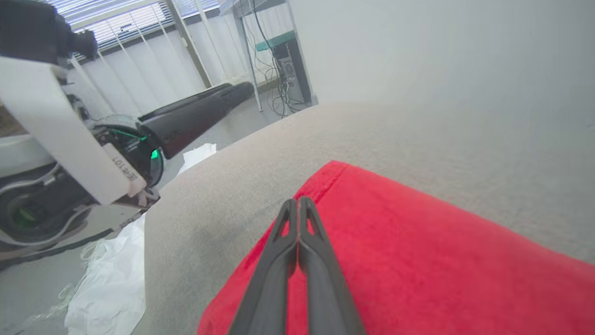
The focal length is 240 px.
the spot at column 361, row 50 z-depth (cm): 83.0
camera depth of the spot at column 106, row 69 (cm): 201.9
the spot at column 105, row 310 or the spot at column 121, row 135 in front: spot at column 121, row 135
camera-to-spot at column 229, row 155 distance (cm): 51.3
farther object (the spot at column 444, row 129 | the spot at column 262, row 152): spot at column 262, row 152
